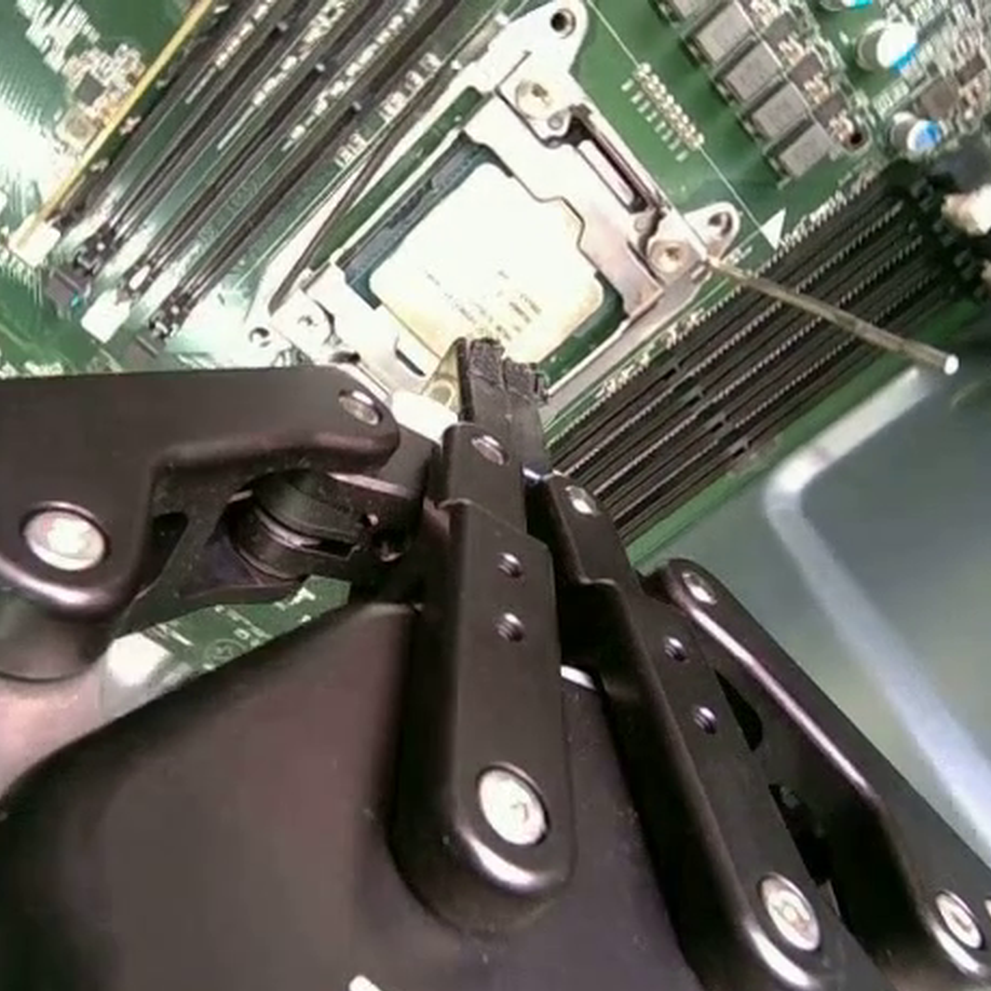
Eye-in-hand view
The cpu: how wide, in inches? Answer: 1.7 in
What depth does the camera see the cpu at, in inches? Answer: 7.5 in
